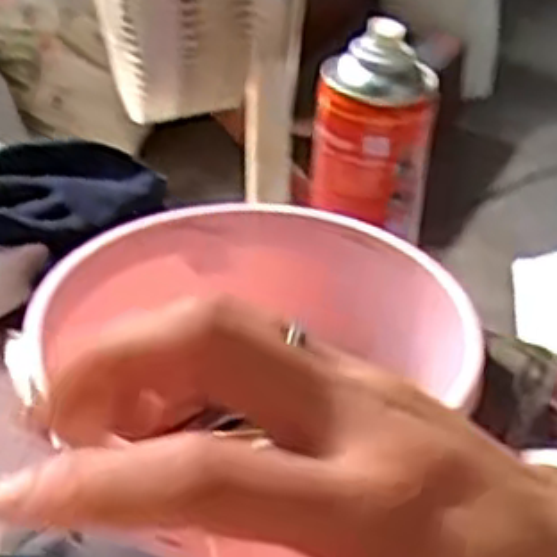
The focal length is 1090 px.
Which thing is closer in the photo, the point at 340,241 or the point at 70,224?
the point at 340,241

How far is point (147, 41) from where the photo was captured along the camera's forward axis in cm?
82.9

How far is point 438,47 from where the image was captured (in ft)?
8.037

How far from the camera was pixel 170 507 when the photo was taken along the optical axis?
0.741 feet

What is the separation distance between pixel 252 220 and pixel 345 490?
403 millimetres

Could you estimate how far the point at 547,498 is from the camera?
0.902ft

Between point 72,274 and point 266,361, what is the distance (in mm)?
331

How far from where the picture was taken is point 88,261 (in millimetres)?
572

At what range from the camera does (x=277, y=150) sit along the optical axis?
109.4 cm

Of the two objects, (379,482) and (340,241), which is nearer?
(379,482)

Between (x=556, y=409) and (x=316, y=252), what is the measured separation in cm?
24.9

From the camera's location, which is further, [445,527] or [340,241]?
[340,241]

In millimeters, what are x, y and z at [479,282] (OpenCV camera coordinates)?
(366, 9, 1991)

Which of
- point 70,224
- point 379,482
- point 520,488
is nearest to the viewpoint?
point 379,482

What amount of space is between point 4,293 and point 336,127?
273 millimetres

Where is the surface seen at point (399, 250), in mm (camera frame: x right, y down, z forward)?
(67, -15, 606)

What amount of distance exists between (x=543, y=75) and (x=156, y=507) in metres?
2.791

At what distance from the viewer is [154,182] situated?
841 mm

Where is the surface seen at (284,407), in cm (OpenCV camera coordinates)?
(0.1, 3.0, 25.0)

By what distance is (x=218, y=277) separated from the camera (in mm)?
647

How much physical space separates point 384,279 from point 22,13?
171.7 centimetres

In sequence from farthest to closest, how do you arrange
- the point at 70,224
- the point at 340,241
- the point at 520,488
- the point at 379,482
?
the point at 70,224 → the point at 340,241 → the point at 520,488 → the point at 379,482

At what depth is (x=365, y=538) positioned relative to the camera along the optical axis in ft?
0.773
